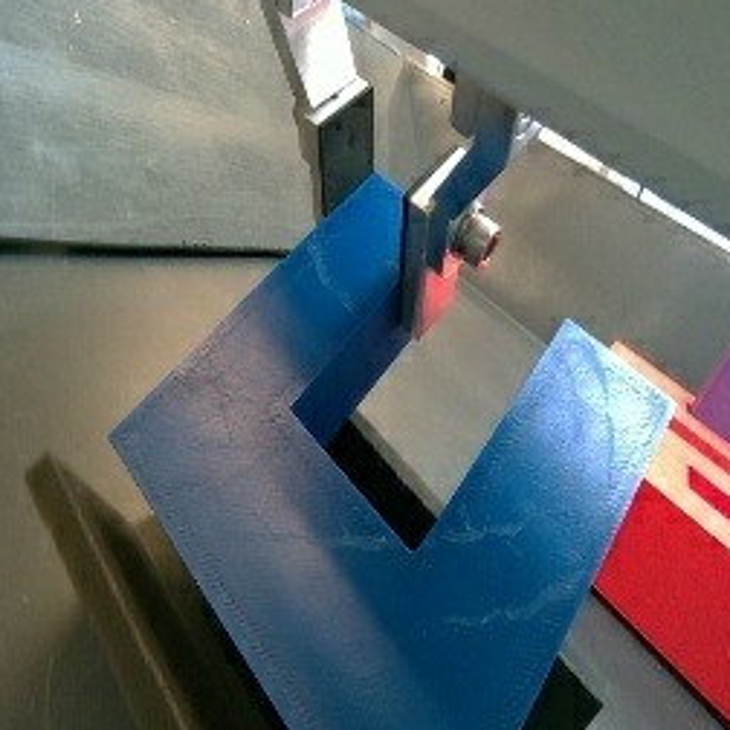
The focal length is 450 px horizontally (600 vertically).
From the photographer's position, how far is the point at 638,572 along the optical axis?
0.709 ft

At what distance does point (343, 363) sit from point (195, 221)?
173 mm

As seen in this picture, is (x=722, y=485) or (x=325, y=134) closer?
(x=325, y=134)

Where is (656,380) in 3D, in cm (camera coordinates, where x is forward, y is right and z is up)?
(36.7, 23.6, -1.0)

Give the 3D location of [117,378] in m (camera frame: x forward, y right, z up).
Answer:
(0.189, -0.105, -0.004)

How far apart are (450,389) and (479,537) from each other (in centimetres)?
19.2

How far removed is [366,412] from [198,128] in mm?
191

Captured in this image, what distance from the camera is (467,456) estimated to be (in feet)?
0.891

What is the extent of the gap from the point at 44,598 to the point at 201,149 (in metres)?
0.248

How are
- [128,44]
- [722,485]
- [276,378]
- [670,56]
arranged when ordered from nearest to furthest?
[670,56] < [276,378] < [722,485] < [128,44]

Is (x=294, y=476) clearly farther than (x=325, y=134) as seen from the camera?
No

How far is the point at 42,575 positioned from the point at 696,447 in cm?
36.1

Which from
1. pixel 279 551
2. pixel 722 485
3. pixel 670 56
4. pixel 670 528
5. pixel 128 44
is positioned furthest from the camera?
pixel 128 44

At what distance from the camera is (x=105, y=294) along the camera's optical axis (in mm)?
227

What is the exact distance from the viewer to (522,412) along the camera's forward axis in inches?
6.20

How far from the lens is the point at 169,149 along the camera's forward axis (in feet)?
0.944

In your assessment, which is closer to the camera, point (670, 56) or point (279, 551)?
point (670, 56)

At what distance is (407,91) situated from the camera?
1.883 feet

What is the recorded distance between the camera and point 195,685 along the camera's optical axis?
0.340 feet

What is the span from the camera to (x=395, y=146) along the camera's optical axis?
0.530 metres

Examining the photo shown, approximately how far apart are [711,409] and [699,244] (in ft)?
0.579

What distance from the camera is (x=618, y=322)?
18.92 inches

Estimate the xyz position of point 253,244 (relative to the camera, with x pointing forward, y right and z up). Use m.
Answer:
(0.332, -0.082, 0.067)
